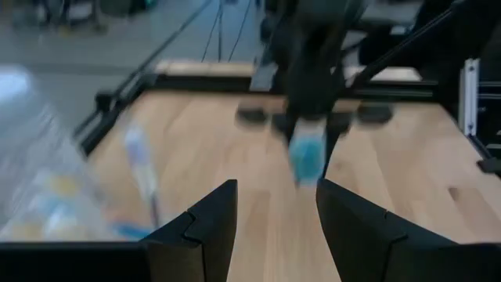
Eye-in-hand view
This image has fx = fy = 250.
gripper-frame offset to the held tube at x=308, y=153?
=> 0.051 metres to the right, then 0.051 metres down, then 0.166 metres forward
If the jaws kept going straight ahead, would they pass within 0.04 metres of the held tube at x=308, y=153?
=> No
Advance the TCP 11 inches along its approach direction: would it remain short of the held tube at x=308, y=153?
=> No
